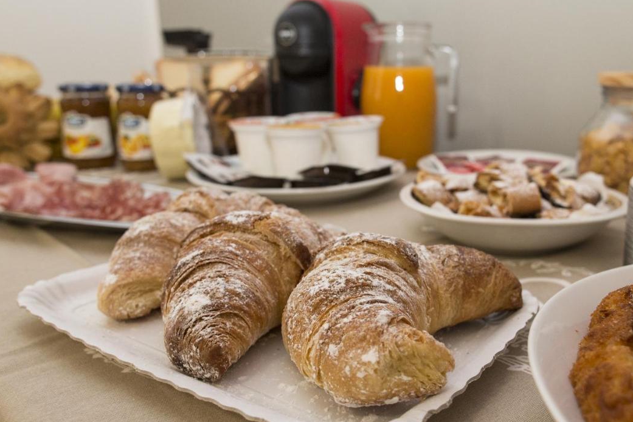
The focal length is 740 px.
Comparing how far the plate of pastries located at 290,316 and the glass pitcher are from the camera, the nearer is the plate of pastries.
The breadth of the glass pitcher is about 5in.
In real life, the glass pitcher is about 8in long.
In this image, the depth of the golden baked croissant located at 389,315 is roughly 16in.
